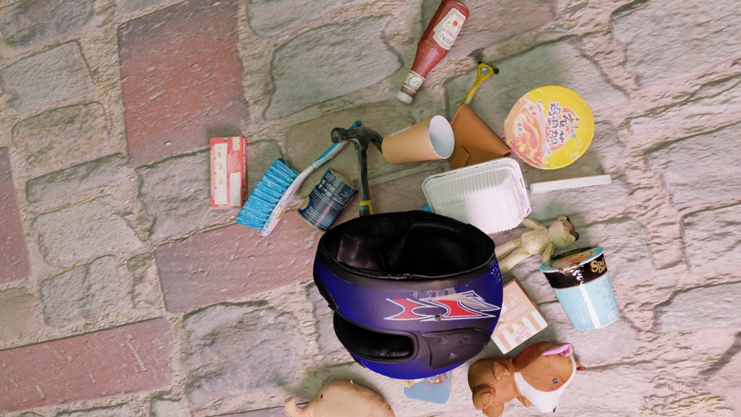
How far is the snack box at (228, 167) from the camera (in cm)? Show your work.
Edges: (228, 136), (229, 208)
True size parallel to the image plane ~ 15.4 cm
Size in the image = sqrt((229 - 228)**2 + (208 - 136)**2) = 72 px
Focal length ~ 530 px
Distance from the camera = focal length * true size / size in the image = 530 * 15.4 / 72 = 113.4 cm
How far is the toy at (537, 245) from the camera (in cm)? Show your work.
Edges: (495, 252), (578, 233)
True size parallel to the image plane ~ 15.4 cm
Size in the image = sqrt((578 - 495)**2 + (252 - 233)**2) = 85 px
Distance from the camera = focal length * true size / size in the image = 530 * 15.4 / 85 = 96.0 cm
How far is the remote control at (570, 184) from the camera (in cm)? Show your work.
Edges: (528, 189), (611, 178)
True size parallel to the image plane ~ 14.6 cm
Size in the image = sqrt((611 - 528)**2 + (189 - 178)**2) = 84 px
Distance from the camera = focal length * true size / size in the image = 530 * 14.6 / 84 = 92.1 cm
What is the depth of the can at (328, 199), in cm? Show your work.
Edges: (345, 176), (310, 224)
True size parallel to the image plane ~ 11.9 cm
Size in the image = sqrt((345 - 310)**2 + (224 - 176)**2) = 59 px
Distance from the camera = focal length * true size / size in the image = 530 * 11.9 / 59 = 106.9 cm
